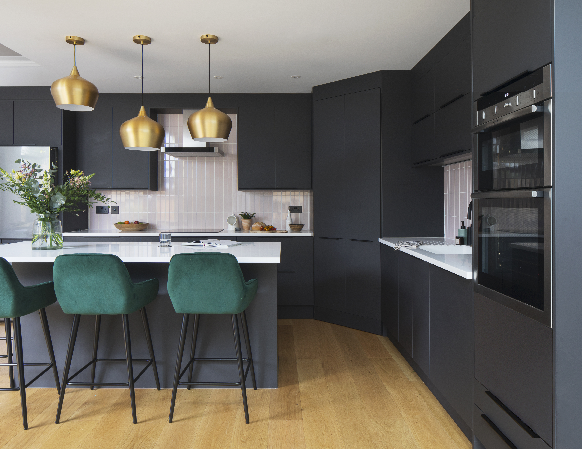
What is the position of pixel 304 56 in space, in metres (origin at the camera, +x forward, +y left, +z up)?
(3.43, -0.11, 1.42)

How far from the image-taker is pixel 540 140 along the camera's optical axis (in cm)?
138

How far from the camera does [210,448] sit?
6.46 ft

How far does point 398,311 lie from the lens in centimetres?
313

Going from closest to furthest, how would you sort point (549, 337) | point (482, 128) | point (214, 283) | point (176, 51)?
point (549, 337)
point (482, 128)
point (214, 283)
point (176, 51)

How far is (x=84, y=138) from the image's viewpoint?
463 centimetres

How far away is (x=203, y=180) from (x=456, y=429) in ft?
12.6

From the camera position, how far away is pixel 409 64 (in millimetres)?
3585

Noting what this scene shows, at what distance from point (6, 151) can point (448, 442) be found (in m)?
4.62

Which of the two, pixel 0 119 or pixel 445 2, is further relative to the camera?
pixel 0 119

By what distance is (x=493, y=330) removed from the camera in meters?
1.68

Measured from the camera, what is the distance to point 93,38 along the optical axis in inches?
121

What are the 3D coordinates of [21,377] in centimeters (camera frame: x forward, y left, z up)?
(218, 145, -82)

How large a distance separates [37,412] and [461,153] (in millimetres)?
3014

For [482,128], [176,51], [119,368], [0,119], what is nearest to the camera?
[482,128]

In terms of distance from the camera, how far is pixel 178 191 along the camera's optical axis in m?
5.02

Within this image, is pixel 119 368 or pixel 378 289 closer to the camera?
pixel 119 368

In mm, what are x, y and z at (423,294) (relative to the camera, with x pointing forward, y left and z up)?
(2567, -845, -444)

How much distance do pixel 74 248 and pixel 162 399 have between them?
3.83 ft

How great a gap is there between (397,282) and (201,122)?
1878 millimetres

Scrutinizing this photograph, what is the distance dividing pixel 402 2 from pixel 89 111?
361 centimetres

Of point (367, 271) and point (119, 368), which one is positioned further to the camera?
point (367, 271)

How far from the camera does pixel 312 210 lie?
4836mm
